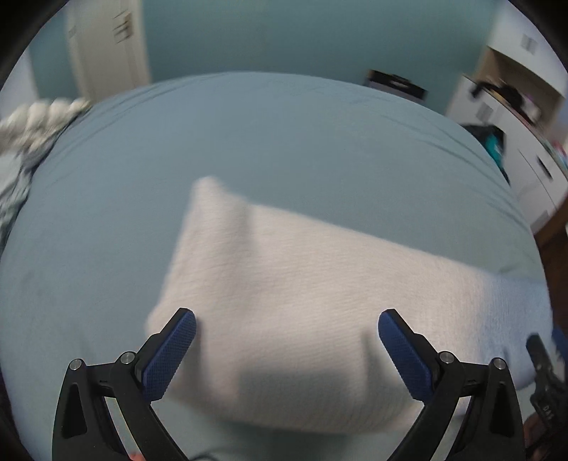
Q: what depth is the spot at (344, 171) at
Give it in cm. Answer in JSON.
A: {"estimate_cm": 31.4}
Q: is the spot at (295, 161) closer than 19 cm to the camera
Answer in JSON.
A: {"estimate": false}
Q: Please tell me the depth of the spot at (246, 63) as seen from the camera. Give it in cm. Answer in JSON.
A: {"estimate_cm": 110.8}
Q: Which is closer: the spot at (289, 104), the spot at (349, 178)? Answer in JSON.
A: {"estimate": "spot at (349, 178)"}
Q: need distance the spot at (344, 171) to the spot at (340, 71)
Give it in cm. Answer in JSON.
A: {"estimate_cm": 138.4}
